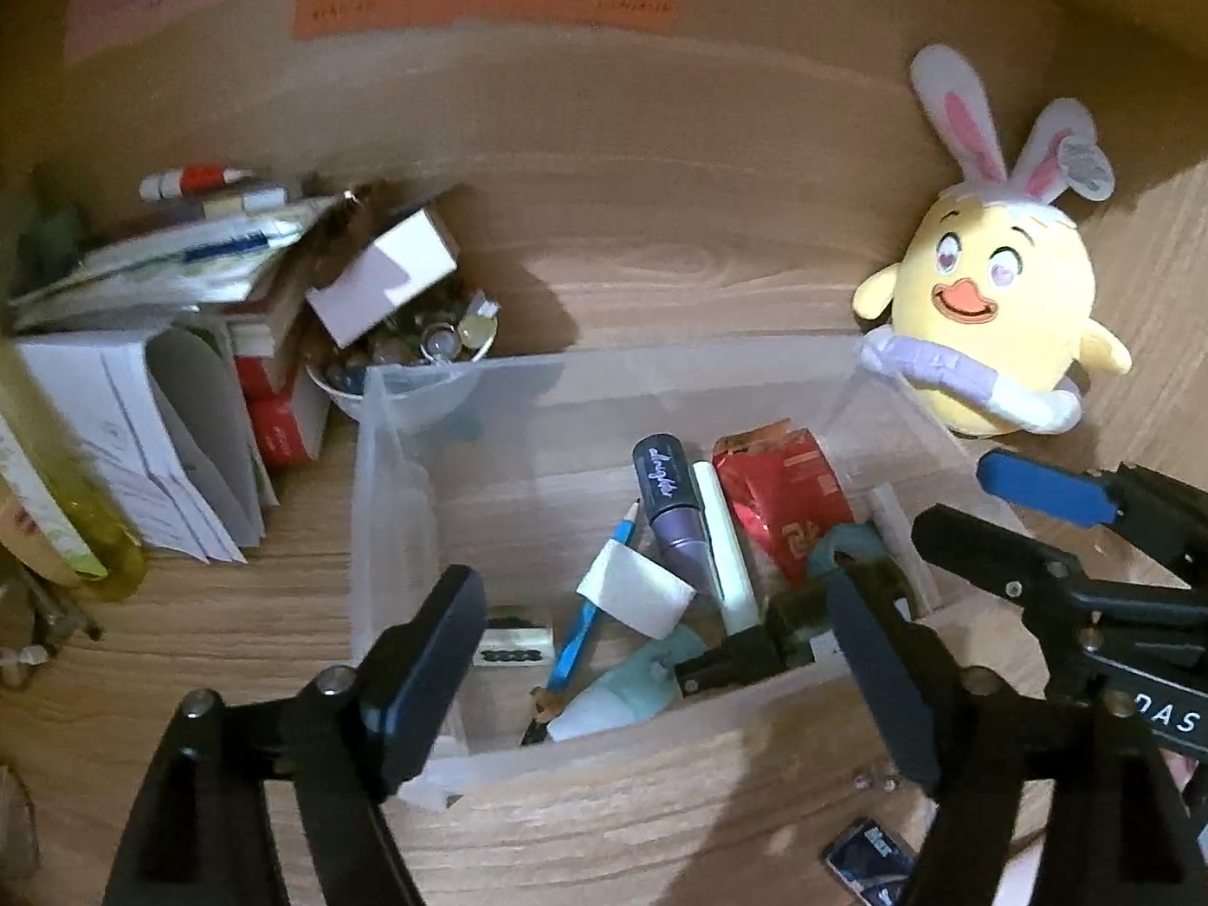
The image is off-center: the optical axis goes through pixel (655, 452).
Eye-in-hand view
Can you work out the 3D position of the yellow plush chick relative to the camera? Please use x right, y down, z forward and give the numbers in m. (0.212, -0.074, 0.280)
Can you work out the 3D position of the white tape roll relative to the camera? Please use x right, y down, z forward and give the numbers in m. (-0.007, 0.058, 0.189)
